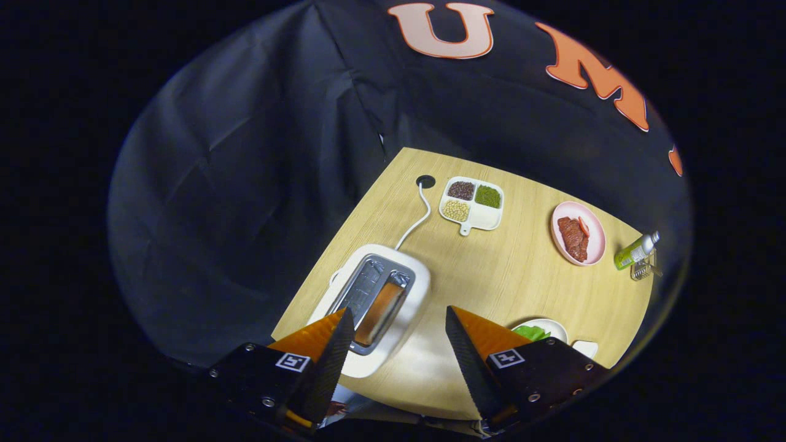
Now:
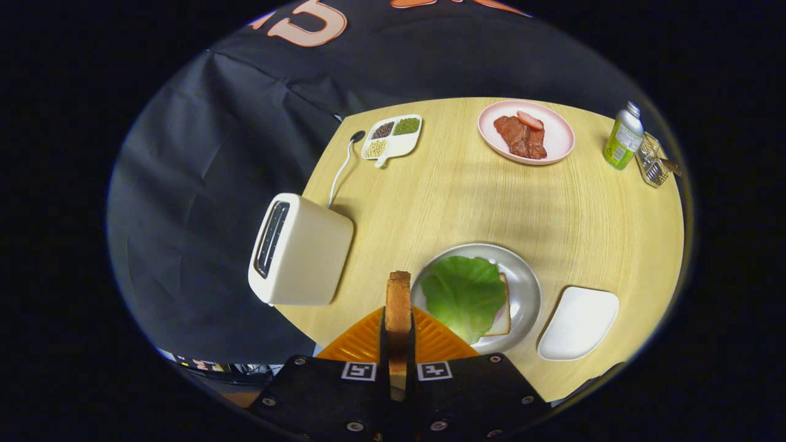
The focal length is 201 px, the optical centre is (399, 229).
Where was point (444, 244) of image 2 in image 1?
[513, 315]
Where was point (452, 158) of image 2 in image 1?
[526, 244]
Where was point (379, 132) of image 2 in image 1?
[456, 190]
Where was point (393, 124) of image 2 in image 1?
[473, 187]
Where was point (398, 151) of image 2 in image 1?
[481, 223]
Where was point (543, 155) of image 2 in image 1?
[585, 258]
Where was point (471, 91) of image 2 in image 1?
[537, 173]
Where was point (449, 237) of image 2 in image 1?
[517, 311]
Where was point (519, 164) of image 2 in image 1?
[569, 262]
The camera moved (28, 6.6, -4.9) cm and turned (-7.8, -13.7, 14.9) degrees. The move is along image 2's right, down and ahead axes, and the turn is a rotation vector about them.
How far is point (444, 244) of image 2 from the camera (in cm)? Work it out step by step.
Same point in image 1: (513, 315)
Lens distortion: too large to triangulate
Depth ≈ 33.1 cm
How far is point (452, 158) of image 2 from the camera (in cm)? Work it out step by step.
Same point in image 1: (526, 244)
Lens distortion: too large to triangulate
Depth ≈ 37.5 cm
